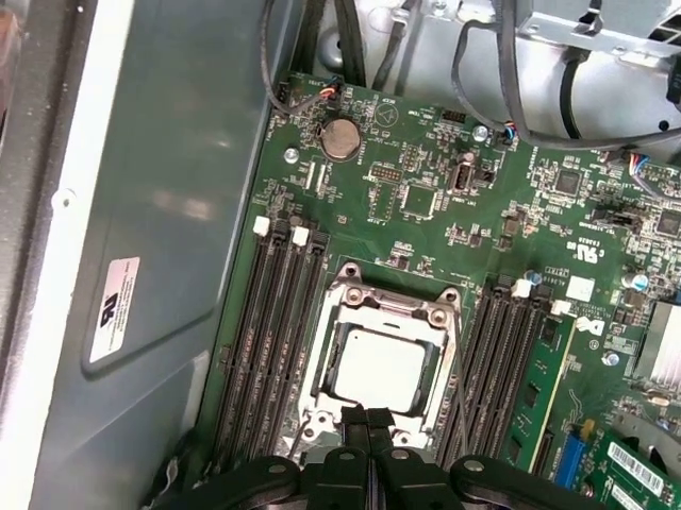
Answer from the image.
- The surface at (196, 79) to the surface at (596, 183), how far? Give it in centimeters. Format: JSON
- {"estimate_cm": 20.2}
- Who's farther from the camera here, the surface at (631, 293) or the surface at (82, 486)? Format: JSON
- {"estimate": "surface at (631, 293)"}
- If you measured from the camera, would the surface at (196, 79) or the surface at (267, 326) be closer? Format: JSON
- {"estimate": "surface at (196, 79)"}
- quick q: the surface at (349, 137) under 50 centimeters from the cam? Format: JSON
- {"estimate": true}
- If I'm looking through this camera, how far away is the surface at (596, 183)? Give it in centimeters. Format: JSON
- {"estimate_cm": 22.1}
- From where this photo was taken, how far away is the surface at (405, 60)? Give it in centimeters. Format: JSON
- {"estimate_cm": 23.5}
